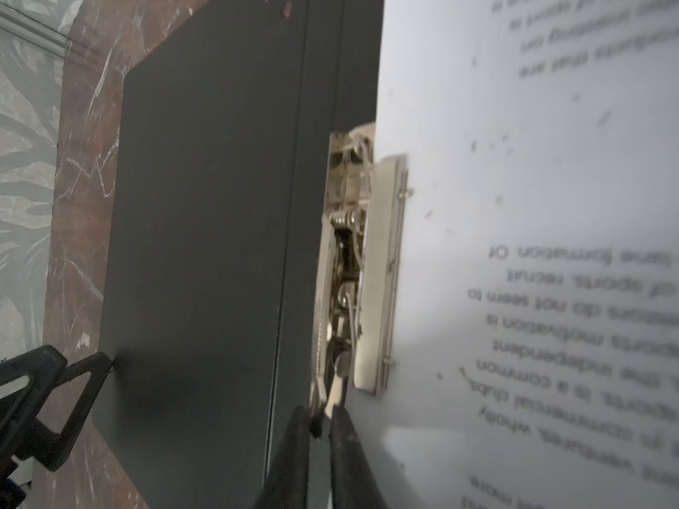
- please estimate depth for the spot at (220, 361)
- Around 0.141 m.
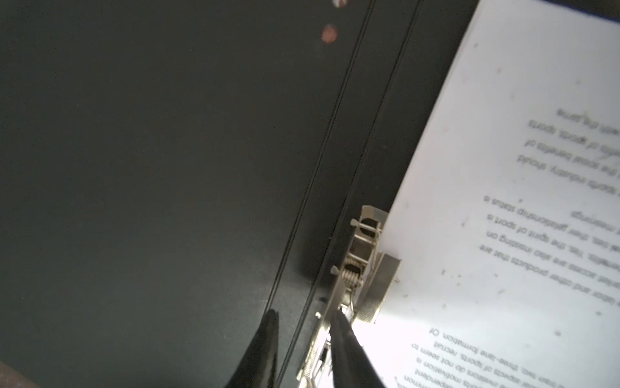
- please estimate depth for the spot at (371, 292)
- Around 0.111 m.
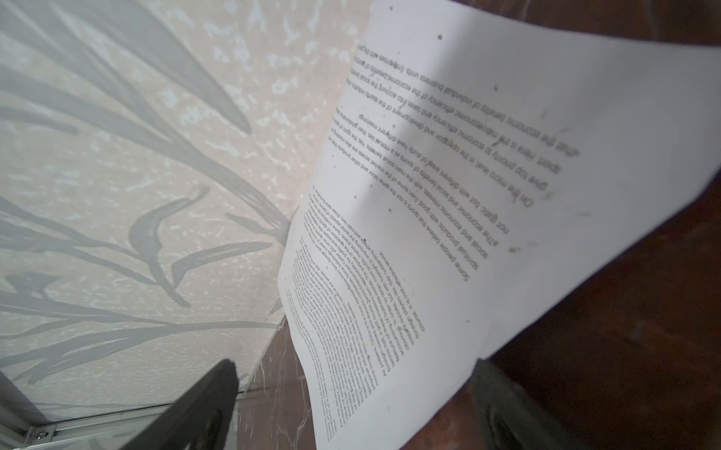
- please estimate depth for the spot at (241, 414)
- Around 0.573 m.
